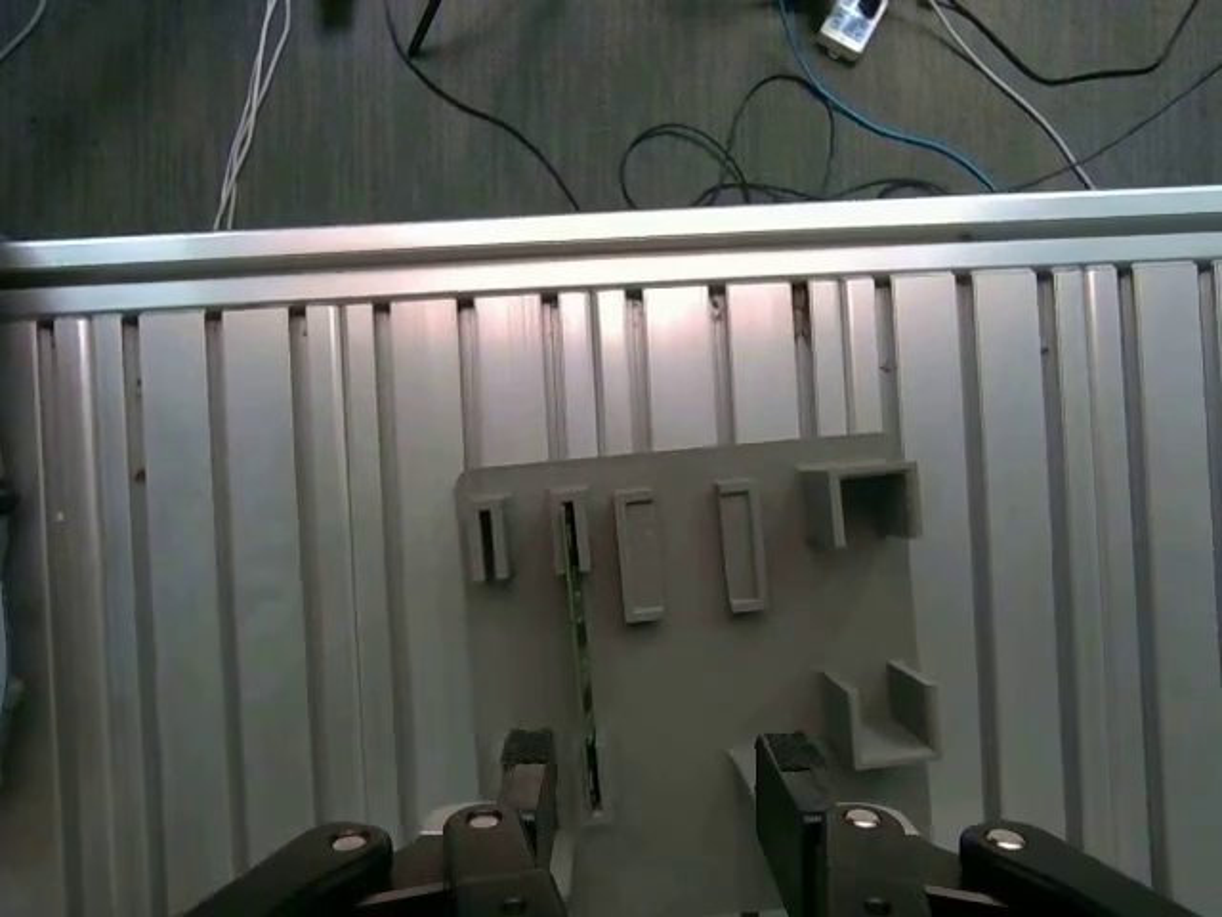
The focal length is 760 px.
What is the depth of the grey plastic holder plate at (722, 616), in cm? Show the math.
Real span: about 20.6 cm
Edge pixels: (476, 702), (917, 663)
Span in pixels = sqrt((917 - 476)^2 + (702 - 663)^2) = 443 px
Distance = focal length * real span / span in pixels = 760 * 20.6 / 443 = 35.3 cm
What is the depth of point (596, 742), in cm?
33.2
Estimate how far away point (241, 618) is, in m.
0.35
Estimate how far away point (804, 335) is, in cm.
36.6
